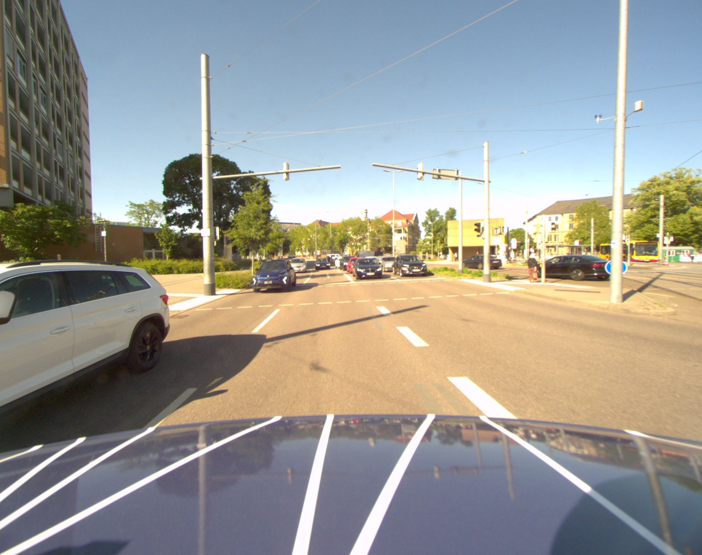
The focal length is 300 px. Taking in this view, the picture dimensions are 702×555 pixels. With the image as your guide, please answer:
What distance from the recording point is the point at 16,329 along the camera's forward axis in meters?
2.40

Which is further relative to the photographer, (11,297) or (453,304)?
(453,304)

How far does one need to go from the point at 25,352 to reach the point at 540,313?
10317 millimetres

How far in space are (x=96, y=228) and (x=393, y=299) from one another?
33.8 m

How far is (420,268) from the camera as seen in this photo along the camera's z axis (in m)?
20.8

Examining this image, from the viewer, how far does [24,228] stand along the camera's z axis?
72.3 feet

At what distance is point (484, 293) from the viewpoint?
502 inches

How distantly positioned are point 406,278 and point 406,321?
13108mm

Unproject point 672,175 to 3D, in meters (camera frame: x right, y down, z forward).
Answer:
(73.14, -23.52, 72.64)

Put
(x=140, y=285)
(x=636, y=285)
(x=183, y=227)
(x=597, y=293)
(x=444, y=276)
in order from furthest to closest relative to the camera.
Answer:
(x=183, y=227) → (x=444, y=276) → (x=636, y=285) → (x=597, y=293) → (x=140, y=285)

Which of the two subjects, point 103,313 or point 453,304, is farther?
point 453,304

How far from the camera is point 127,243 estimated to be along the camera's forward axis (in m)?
31.2

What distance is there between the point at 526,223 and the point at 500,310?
32093mm

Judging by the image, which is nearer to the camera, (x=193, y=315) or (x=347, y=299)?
(x=193, y=315)

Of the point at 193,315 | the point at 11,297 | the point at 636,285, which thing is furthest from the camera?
the point at 636,285

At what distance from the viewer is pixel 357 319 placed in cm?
839

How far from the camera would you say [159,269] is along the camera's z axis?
26979 millimetres

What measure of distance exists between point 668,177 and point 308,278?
9520 centimetres

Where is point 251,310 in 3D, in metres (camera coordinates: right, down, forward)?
(-3.55, 1.14, 10.31)

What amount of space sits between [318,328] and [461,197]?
18349 millimetres

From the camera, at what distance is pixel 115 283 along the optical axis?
4013 millimetres

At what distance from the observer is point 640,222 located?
7905 centimetres

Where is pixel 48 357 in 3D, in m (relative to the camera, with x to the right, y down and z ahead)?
(-3.00, 0.79, 2.78)
